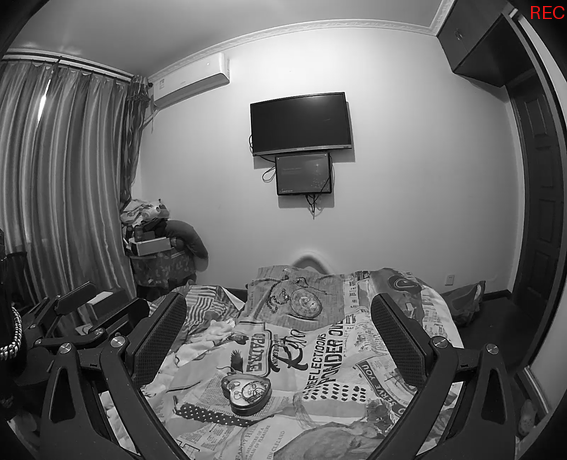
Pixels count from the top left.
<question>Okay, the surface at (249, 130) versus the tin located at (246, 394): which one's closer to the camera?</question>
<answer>The tin located at (246, 394)</answer>
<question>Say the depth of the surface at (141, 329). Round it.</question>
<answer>~8 centimeters</answer>
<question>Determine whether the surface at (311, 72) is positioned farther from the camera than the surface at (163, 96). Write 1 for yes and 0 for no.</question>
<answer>0</answer>
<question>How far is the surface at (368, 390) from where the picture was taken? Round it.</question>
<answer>~31 centimeters</answer>
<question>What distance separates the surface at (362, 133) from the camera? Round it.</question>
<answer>~140 centimeters</answer>
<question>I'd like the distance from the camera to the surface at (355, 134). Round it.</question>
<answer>~142 centimeters</answer>
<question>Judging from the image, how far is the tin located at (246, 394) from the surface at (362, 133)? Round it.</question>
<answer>~165 centimeters</answer>
